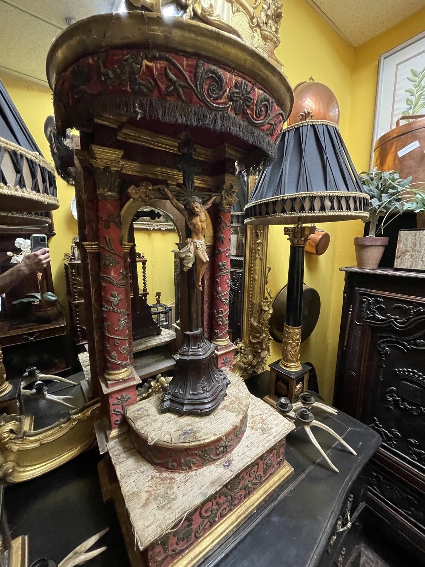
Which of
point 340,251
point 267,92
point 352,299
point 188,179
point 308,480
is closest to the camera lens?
point 267,92

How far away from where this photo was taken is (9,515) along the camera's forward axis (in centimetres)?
63

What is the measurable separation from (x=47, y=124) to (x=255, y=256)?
3.01 ft

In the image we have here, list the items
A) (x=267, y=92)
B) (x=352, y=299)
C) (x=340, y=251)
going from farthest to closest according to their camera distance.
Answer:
1. (x=340, y=251)
2. (x=352, y=299)
3. (x=267, y=92)

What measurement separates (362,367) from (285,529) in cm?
79

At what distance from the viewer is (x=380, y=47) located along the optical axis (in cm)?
138

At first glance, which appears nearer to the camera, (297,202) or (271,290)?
(297,202)

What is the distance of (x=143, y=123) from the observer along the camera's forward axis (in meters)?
0.61

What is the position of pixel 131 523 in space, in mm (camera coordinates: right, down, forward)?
(-180, 531, 489)

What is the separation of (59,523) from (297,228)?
126 centimetres

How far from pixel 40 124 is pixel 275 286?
48.2 inches

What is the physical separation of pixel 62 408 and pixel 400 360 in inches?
54.5

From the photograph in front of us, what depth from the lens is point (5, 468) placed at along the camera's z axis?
61 centimetres

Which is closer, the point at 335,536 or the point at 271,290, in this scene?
the point at 335,536

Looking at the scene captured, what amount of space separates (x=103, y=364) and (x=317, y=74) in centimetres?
192

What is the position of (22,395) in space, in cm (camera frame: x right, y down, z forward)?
(-60, 35, 70)

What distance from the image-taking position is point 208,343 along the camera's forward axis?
2.47ft

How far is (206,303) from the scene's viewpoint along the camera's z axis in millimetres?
901

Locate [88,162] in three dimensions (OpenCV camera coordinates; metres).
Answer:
(-0.34, -0.33, 0.61)

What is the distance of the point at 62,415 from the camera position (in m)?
0.74

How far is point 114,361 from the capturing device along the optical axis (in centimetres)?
69

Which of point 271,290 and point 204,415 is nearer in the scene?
point 204,415

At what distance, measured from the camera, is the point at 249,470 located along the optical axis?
2.17 ft
